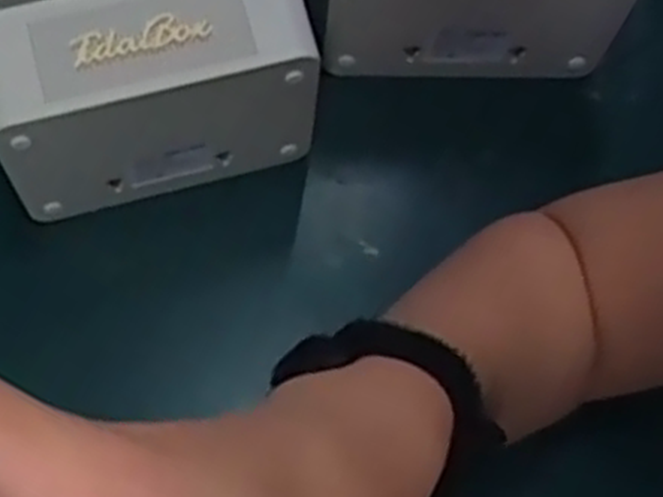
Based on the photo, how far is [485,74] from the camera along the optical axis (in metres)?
0.518

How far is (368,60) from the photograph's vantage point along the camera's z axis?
0.506 meters

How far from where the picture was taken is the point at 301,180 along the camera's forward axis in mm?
515

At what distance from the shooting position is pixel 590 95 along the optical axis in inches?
20.38

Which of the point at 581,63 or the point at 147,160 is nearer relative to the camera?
the point at 147,160

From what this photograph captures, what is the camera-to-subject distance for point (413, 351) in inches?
11.02

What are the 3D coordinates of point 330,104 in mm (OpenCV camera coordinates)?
(-1, -71, 505)

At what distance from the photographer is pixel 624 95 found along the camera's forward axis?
1.701 feet

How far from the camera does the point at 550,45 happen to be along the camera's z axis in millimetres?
497

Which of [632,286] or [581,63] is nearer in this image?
[632,286]

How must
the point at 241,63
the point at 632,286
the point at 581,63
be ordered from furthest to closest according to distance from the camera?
the point at 581,63 → the point at 241,63 → the point at 632,286

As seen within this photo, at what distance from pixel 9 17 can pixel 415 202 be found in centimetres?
22.3

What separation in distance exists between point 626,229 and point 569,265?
23 millimetres

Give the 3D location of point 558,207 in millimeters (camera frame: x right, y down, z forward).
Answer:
(88, -16, 404)

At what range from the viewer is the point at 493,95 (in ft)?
1.704

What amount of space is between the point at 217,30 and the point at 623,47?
0.207 metres

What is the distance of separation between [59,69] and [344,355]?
195 millimetres

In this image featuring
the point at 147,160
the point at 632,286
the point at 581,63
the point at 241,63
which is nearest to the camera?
the point at 632,286

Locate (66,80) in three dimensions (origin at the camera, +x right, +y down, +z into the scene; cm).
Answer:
(-10.4, -6.6, 39.8)

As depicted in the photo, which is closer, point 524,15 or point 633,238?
point 633,238

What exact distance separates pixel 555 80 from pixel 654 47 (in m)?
0.048

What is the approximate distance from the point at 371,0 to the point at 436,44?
48mm

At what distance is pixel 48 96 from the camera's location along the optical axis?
0.396m
